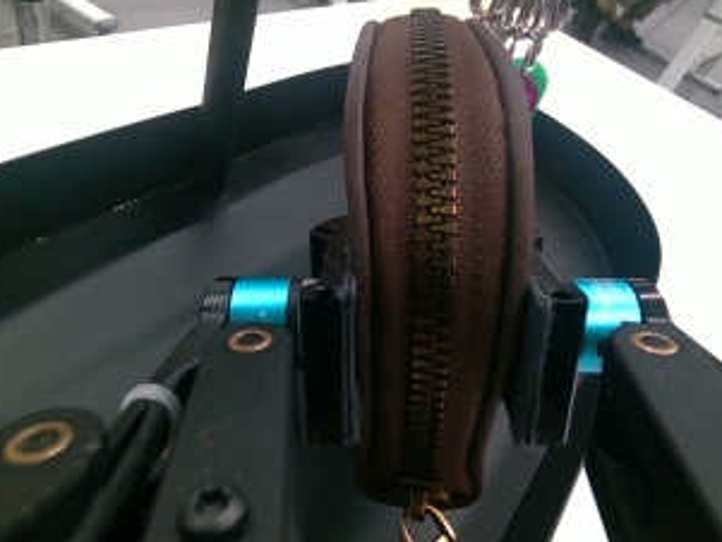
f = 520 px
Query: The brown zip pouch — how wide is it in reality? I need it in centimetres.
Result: 2.8
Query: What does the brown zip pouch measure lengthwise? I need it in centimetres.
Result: 9.0
